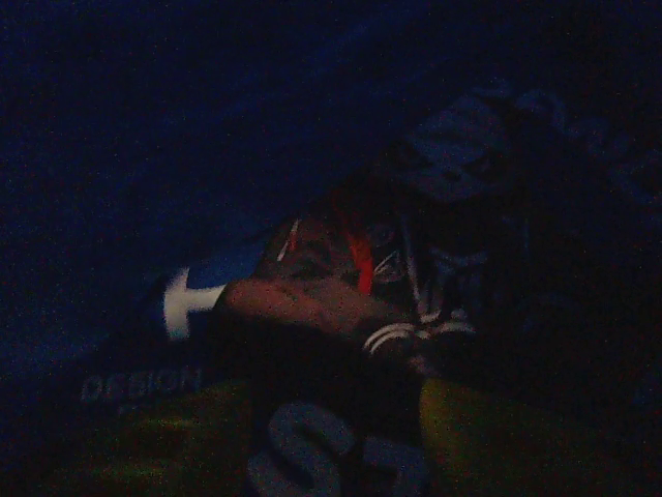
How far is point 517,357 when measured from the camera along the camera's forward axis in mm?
138

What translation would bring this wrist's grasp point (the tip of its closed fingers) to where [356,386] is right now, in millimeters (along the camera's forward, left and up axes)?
(35, -6, -10)

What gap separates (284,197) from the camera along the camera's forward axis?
0.539 ft

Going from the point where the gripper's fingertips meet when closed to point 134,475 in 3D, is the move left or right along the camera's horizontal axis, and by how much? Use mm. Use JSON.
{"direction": "left", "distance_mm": 29}

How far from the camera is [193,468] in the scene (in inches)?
2.42

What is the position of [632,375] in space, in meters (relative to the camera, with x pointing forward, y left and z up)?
(0.137, -0.102, -0.044)

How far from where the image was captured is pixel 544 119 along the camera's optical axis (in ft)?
0.662

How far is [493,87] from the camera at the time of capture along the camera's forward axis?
212 millimetres

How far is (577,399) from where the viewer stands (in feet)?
0.432

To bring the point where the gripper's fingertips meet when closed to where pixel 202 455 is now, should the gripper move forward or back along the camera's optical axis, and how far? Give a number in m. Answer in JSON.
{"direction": "back", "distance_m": 0.028}

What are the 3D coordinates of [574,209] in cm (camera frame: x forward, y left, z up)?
(17.3, -10.3, 1.5)

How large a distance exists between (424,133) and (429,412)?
0.137m

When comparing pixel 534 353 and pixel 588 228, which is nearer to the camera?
pixel 534 353

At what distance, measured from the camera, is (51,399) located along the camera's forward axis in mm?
119

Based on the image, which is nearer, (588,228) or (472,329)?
(472,329)

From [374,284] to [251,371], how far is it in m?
0.052

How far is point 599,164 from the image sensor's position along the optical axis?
0.188 metres

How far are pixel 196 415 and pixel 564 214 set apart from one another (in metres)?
0.164

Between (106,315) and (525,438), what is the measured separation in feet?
0.420

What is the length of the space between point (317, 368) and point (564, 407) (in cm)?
8.1

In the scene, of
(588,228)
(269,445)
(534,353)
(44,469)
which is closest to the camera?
(44,469)

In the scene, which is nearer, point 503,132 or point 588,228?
point 588,228

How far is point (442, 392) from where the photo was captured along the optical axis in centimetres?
8.2

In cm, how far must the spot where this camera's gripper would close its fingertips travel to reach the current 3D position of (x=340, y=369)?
3.8

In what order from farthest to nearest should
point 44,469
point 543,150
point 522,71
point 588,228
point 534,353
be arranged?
point 522,71
point 543,150
point 588,228
point 534,353
point 44,469

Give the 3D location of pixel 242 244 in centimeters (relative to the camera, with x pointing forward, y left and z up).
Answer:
(15.3, 3.5, 0.0)

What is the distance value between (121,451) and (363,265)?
0.101 metres
